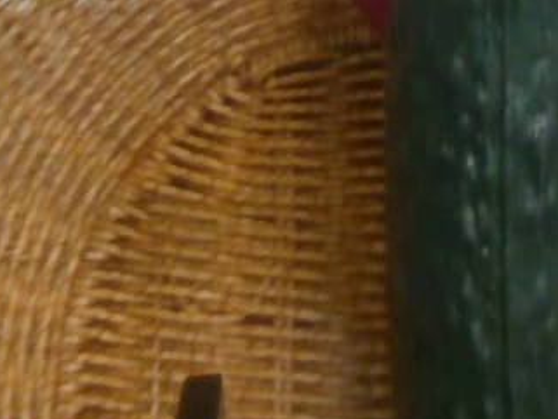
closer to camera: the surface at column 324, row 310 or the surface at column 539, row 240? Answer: The surface at column 539, row 240 is closer.
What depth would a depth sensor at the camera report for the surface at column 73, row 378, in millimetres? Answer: The depth is 260 mm.
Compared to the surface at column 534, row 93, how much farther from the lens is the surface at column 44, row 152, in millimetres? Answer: About 86 mm.
